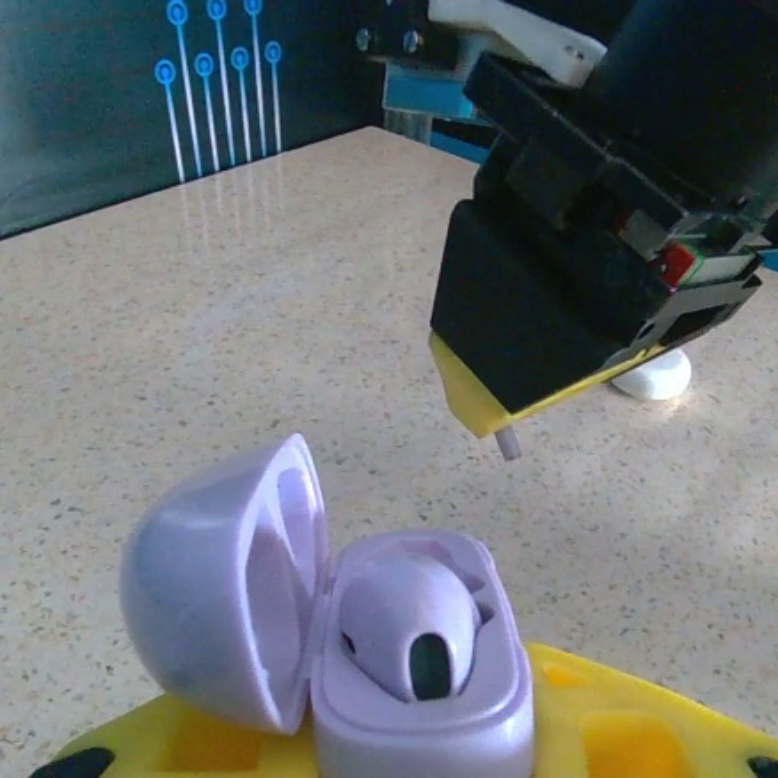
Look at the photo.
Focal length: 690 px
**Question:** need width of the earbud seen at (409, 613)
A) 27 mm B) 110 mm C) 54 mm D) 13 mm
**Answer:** D)

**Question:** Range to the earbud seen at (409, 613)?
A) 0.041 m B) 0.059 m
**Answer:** B)

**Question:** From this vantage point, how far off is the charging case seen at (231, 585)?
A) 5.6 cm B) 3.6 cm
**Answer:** A)

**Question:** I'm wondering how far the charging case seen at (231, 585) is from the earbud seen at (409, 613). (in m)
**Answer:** 0.015 m

